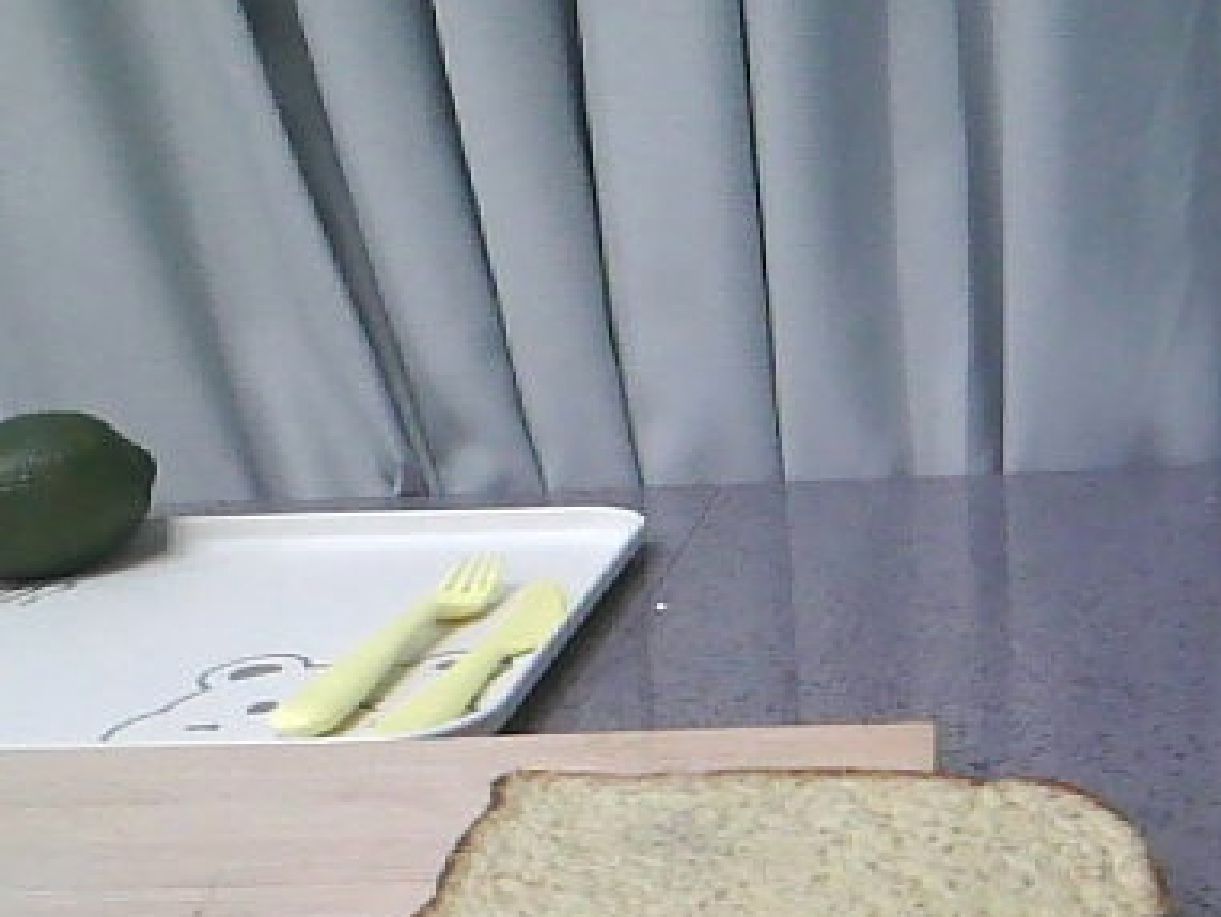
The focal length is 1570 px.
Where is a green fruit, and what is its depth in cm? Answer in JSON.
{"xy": [46, 492], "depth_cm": 63.0}
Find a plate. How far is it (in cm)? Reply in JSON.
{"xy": [174, 649], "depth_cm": 56.2}
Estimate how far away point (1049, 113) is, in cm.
69.0
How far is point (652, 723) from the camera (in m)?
0.48
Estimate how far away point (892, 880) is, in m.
0.30
